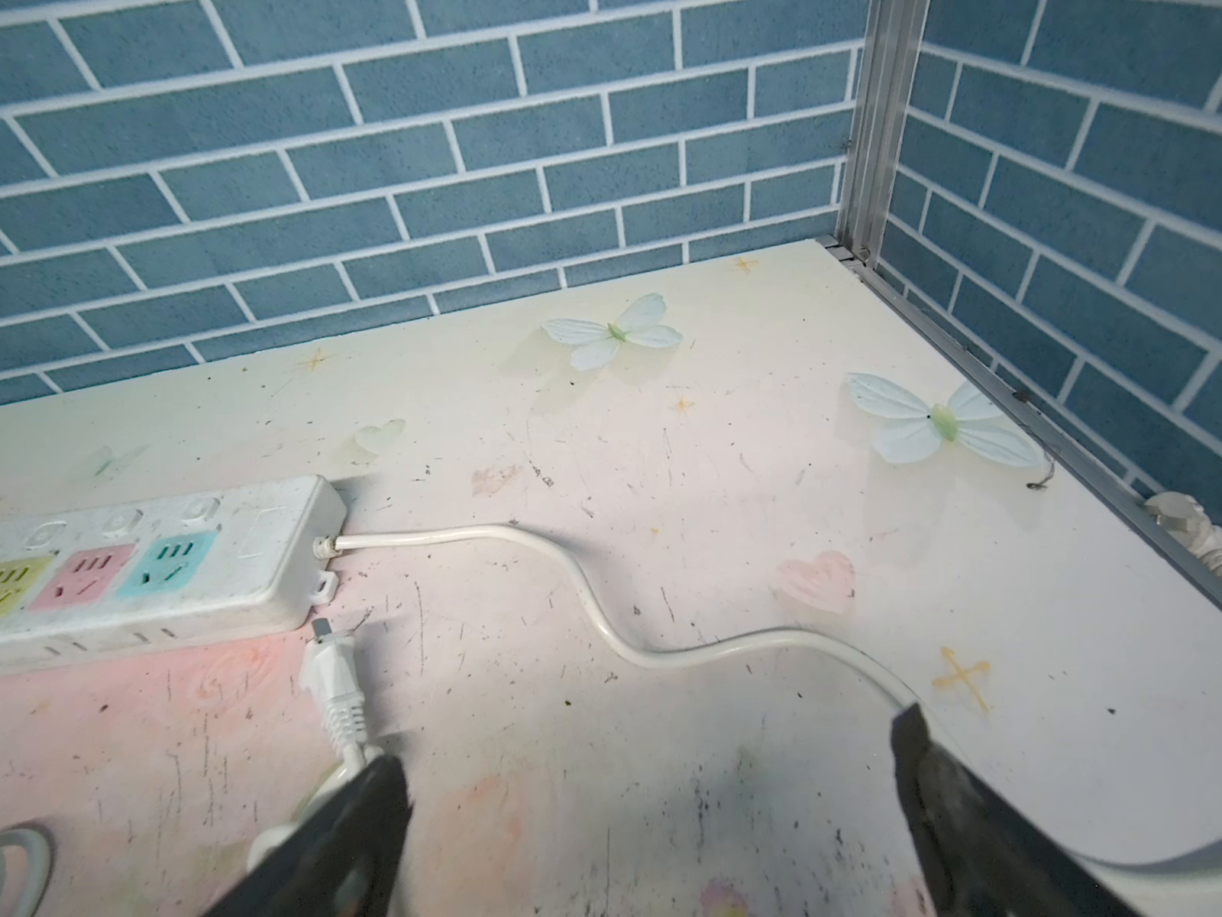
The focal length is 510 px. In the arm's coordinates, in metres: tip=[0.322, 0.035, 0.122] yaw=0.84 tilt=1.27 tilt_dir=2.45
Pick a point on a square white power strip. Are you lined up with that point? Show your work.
Square white power strip: at (44, 606)
Going straight down, the gripper lands at: (690, 897)
Offset right in the picture ≈ -0.303 m
Offset up in the picture ≈ 0.101 m
Picture right, in the arm's axes = (cos(yaw), sin(yaw)) = (cos(0.84), sin(0.84)) = (0.667, 0.745)
Picture up, in the arm's axes = (-sin(yaw), cos(yaw)) = (-0.745, 0.667)
Move = offset right * picture right + offset up * picture up = -0.303 * (0.667, 0.745) + 0.101 * (-0.745, 0.667) = (-0.277, -0.158) m
Goal = tip + move = (0.322, 0.035) + (-0.277, -0.158) = (0.045, -0.123) m
Length of the move = sqrt((-0.277)^2 + (-0.158)^2) = 0.319 m
Lined up (within 0.02 m)? 0.319 >= 0.02, so no
